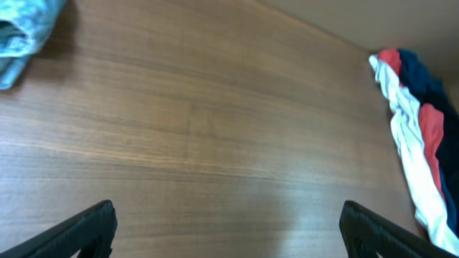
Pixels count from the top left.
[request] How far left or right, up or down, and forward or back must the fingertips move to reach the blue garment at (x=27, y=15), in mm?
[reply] 197 mm left, then 73 mm up, then 180 mm forward
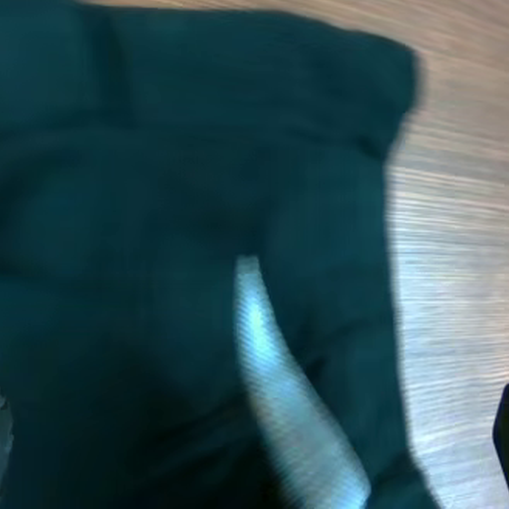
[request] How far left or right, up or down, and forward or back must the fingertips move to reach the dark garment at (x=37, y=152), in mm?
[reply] 80 mm left, then 18 mm up, then 106 mm forward
